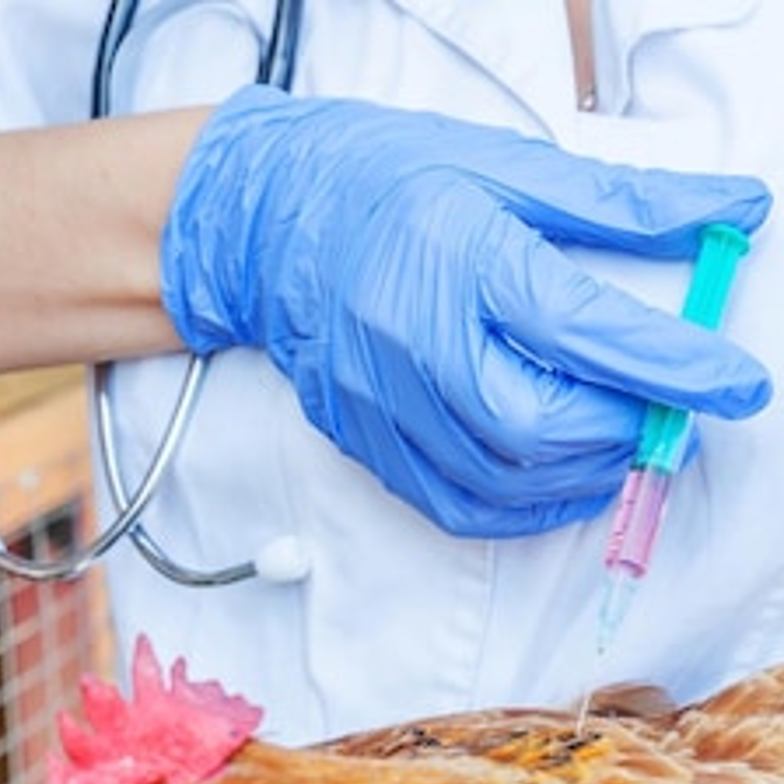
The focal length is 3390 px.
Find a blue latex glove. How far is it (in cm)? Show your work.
Location: (449, 299)
Edges: (176, 201), (750, 411)
Apparent size = √((750 - 176)² + (411 - 201)²) = 611 px
Physical size ≈ 16.1 cm
Distance from the camera = focal length × physical size / apparent size = 3390 × 16.1 / 611 = 89.3 cm
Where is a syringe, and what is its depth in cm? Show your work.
Location: (659, 446)
Edges: (596, 652), (726, 225)
Apparent size = √((726 - 596)² + (652 - 225)²) = 446 px
Physical size ≈ 11.8 cm
Distance from the camera = focal length × physical size / apparent size = 3390 × 11.8 / 446 = 89.7 cm
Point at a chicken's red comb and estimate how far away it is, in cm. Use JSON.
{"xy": [138, 743], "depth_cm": 82.0}
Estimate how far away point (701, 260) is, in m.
0.887
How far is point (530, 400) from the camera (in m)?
0.881
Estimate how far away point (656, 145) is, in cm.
91.9
